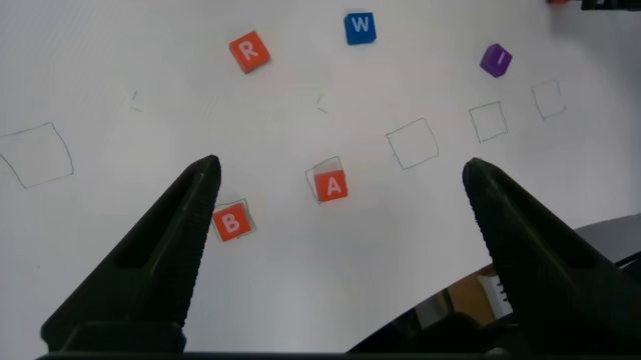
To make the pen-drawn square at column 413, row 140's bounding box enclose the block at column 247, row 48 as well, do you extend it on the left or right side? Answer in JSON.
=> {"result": "left"}
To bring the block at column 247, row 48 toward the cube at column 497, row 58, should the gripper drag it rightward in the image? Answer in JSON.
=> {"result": "yes"}
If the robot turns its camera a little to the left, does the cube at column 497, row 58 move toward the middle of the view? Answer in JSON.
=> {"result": "no"}
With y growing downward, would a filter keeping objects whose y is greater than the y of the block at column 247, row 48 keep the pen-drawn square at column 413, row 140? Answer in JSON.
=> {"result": "yes"}
